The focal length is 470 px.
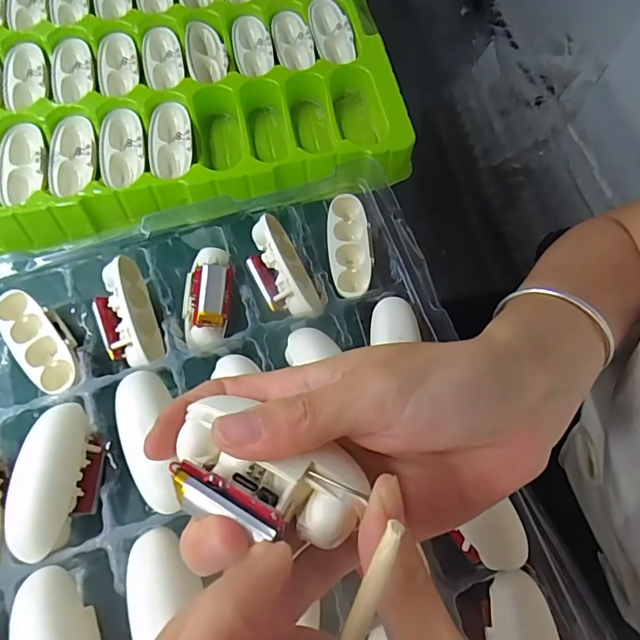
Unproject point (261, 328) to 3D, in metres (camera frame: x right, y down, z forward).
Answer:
(-0.030, 0.004, 0.252)

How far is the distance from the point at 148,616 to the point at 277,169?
0.234m

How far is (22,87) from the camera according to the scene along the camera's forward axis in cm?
32.7

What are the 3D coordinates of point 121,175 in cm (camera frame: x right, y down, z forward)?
(-13.0, -9.5, 31.1)

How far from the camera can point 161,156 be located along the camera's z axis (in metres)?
0.311

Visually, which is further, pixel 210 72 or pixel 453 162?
pixel 453 162

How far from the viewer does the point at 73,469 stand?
234mm

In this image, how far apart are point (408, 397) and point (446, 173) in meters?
0.970

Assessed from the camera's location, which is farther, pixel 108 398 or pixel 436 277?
pixel 436 277

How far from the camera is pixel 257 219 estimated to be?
278 mm

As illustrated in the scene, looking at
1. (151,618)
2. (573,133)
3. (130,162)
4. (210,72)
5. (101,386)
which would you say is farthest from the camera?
(573,133)

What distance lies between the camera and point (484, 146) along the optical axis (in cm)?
96.4

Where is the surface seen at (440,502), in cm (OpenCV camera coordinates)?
(4.0, 6.0, 15.9)

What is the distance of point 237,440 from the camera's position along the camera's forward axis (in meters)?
0.137

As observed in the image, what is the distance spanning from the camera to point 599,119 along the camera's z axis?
0.687m

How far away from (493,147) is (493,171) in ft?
0.155

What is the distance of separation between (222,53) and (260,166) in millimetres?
117

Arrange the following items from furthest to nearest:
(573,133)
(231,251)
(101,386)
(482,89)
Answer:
(482,89), (573,133), (231,251), (101,386)

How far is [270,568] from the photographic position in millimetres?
111

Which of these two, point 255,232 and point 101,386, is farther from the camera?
point 255,232

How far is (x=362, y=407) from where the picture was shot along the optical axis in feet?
0.463

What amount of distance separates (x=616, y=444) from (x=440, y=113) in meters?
0.950

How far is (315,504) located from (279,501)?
1.1 cm
